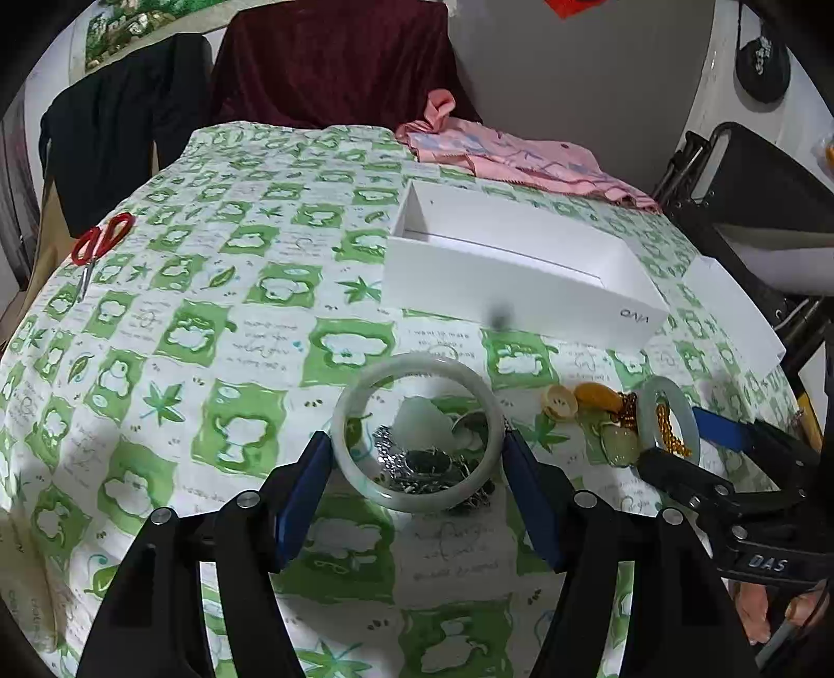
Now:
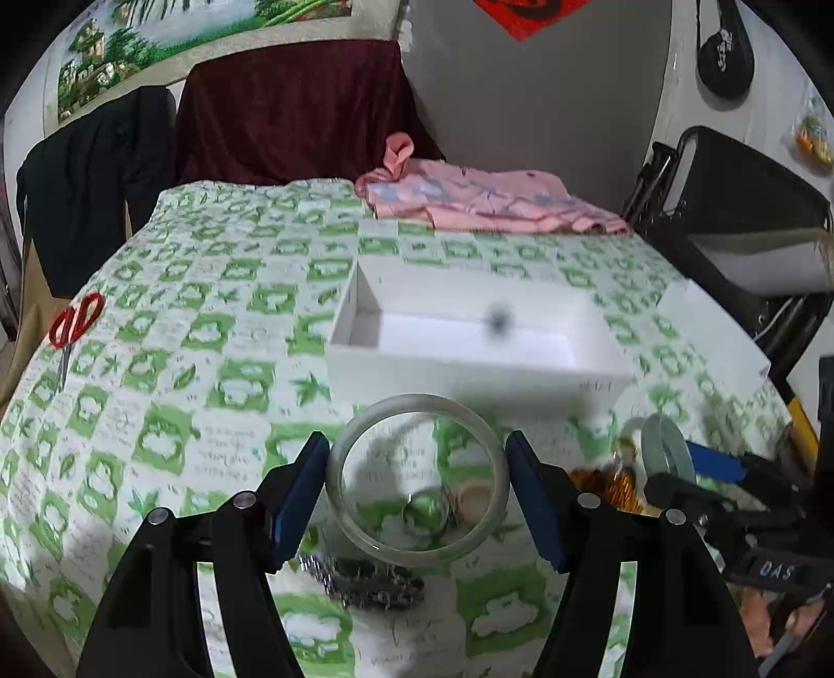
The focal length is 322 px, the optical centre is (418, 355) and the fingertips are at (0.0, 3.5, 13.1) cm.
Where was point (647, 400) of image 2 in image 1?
[675, 351]
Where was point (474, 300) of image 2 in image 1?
[518, 233]
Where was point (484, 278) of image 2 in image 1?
[531, 212]
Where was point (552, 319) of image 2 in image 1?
[589, 261]
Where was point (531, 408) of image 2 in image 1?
[574, 328]
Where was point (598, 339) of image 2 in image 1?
[634, 282]
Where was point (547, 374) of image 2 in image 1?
[592, 292]
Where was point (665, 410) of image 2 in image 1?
[691, 363]
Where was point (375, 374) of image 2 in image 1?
[430, 274]
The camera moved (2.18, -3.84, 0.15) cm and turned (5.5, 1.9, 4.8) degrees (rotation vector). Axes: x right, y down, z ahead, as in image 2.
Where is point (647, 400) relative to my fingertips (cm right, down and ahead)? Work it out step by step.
In image 1: (675, 351)
Lens distortion: too large to triangulate
Depth ≈ 21.5 cm
Right of the camera ≈ 18.9 cm
Down from the camera ≈ 3.8 cm
Offset = (right, down, depth) − fingertips = (18.9, 3.8, 21.5) − (0.0, 3.5, 13.1) = (18.9, 0.3, 8.4) cm
Between the fingers? no
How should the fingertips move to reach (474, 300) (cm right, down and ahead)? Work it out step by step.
In image 1: (518, 233)
Lens distortion: too large to triangulate
Depth ≈ 24.0 cm
Right of the camera = (x − centre x) × depth ÷ focal length = (474 − 418) × 24.0 ÷ 322 = 4.2 cm
Down from the camera = (y − centre y) × depth ÷ focal length = (300 − 355) × 24.0 ÷ 322 = -4.1 cm
Offset = (right, down, depth) − fingertips = (4.2, -4.1, 24.0) − (0.0, 3.5, 13.1) = (4.2, -7.6, 10.9) cm
Between the fingers? no
